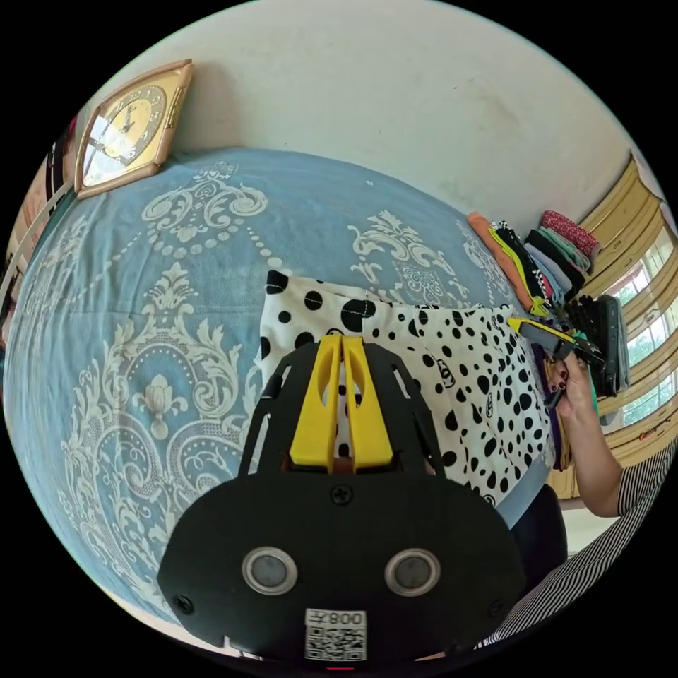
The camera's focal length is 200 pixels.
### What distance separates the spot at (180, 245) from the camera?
267 mm.

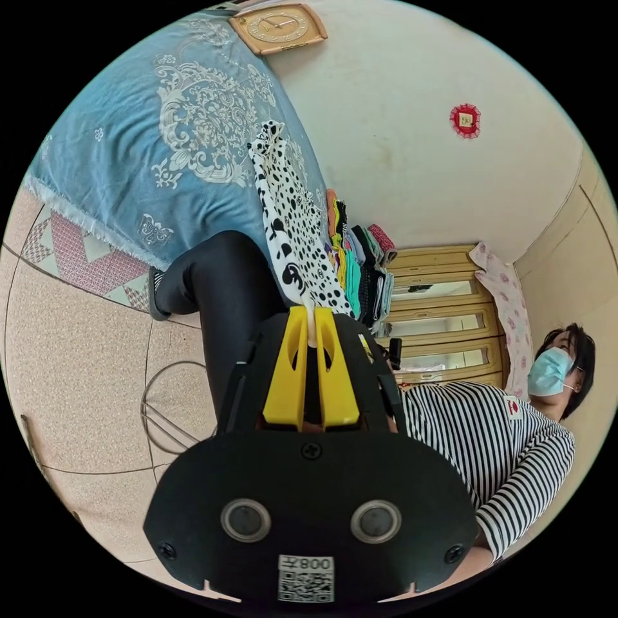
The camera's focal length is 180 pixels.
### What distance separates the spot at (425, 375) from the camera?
2007 mm.

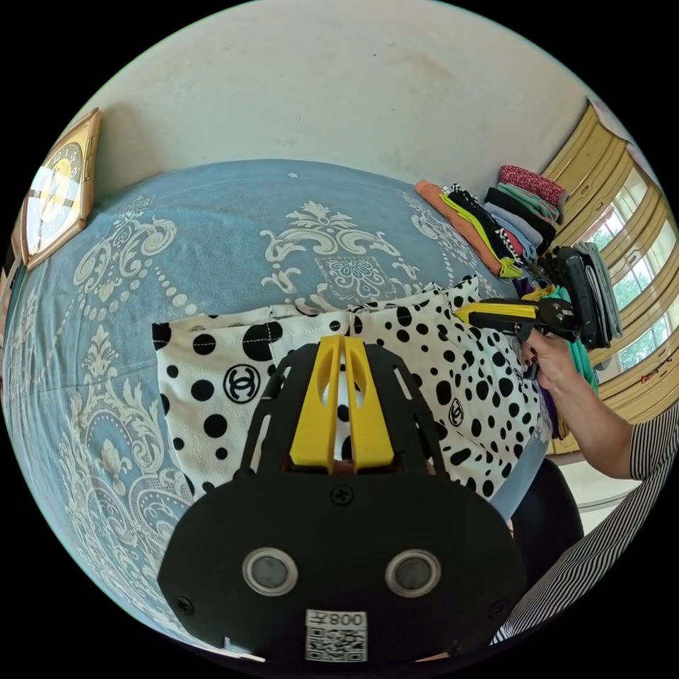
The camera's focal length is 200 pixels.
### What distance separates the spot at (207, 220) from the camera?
329 mm.

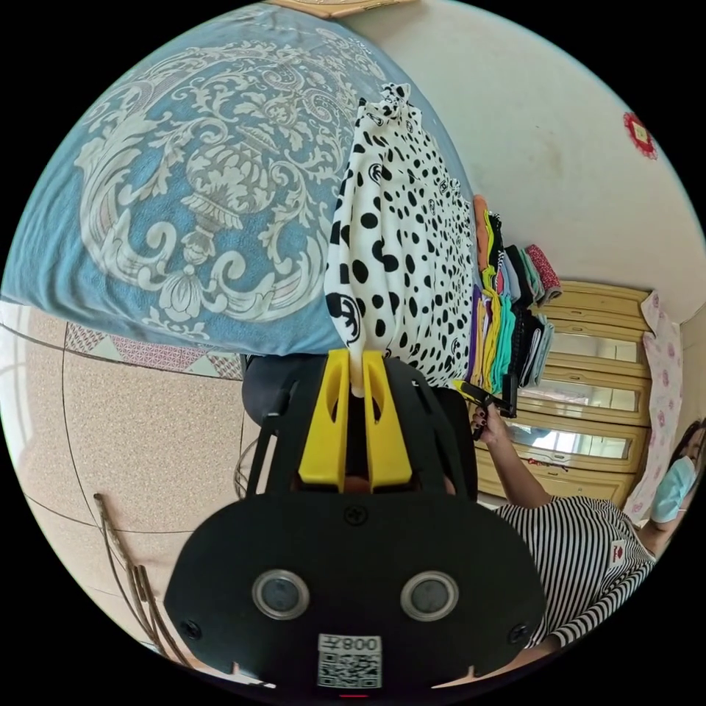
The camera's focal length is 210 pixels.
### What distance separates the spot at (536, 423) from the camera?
1663 mm.

